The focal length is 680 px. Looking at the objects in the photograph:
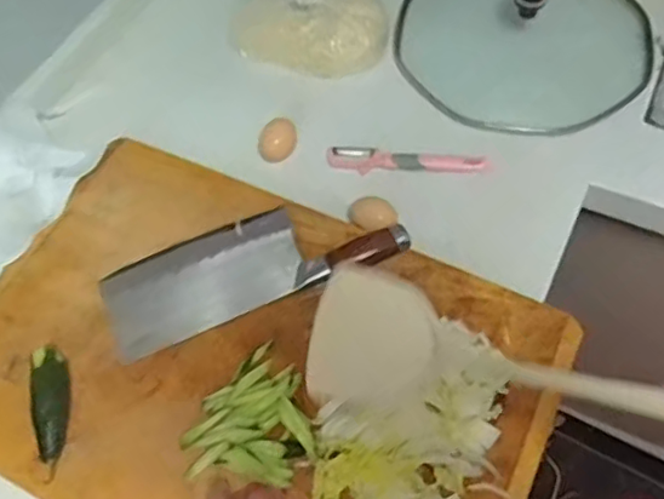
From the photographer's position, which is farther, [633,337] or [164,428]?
[633,337]

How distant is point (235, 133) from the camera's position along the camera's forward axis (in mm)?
833

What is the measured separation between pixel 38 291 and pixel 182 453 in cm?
23.4

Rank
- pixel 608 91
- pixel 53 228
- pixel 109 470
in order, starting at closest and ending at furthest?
1. pixel 109 470
2. pixel 53 228
3. pixel 608 91

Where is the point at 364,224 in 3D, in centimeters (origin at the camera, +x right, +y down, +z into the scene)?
(3.4, -2.7, 73.1)

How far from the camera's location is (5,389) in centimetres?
65.2

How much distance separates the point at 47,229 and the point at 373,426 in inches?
15.94

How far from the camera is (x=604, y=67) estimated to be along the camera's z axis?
82.5 cm

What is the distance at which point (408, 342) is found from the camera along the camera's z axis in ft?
1.61

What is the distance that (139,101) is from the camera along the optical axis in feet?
2.77

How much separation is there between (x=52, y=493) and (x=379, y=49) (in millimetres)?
599

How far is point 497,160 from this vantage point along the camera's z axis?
808 mm

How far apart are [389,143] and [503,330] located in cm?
28.2

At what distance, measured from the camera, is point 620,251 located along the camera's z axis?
0.81 metres

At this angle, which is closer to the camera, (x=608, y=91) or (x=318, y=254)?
(x=318, y=254)

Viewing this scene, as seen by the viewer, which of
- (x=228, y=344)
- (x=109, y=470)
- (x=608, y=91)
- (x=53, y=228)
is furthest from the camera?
(x=608, y=91)

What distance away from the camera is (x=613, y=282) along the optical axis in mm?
828

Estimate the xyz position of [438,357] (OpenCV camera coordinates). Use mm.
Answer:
(77, 78, 495)

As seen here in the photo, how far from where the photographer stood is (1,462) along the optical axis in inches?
24.27

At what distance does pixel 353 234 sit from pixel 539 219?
9.80 inches

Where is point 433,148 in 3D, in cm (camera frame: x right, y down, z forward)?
(12.1, -12.1, 81.8)

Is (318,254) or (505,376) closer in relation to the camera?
(505,376)

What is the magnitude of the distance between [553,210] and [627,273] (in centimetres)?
11.8
